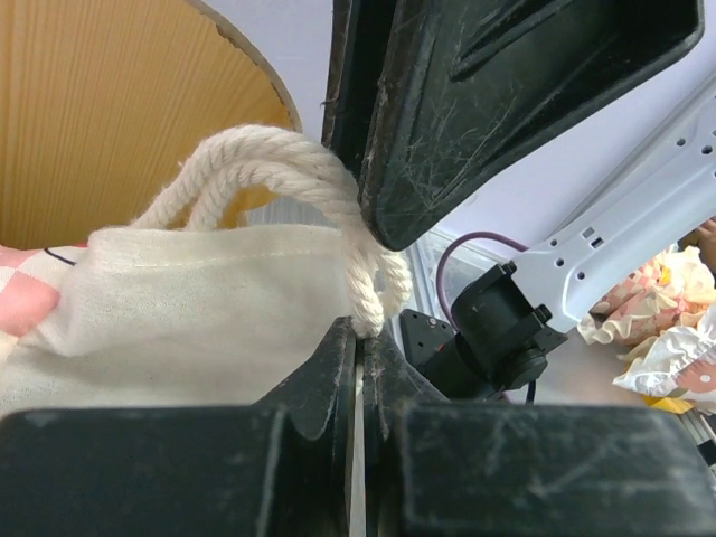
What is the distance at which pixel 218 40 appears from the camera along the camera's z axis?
153 millimetres

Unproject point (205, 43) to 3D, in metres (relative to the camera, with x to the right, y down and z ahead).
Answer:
(-0.048, -0.071, 0.153)

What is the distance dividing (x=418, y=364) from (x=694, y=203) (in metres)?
0.274

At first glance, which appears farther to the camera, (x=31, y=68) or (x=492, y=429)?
(x=31, y=68)

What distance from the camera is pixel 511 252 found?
78.9 centimetres

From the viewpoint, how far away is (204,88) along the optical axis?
0.162 meters

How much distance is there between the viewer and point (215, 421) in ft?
0.110

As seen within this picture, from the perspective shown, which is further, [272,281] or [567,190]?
[567,190]

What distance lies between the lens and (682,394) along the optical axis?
0.636m

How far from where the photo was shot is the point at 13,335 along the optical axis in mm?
140

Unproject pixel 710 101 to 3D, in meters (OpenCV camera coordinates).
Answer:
(0.248, -0.117, 0.333)

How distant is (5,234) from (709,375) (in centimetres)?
74.8

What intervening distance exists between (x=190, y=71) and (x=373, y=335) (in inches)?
4.22

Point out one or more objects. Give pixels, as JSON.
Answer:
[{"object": "mattress cord", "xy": [261, 157]}]

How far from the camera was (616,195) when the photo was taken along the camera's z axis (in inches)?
14.19

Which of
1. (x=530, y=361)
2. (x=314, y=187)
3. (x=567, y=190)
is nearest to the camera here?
(x=314, y=187)

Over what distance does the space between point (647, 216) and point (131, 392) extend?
1.133ft

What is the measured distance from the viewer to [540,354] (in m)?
0.387
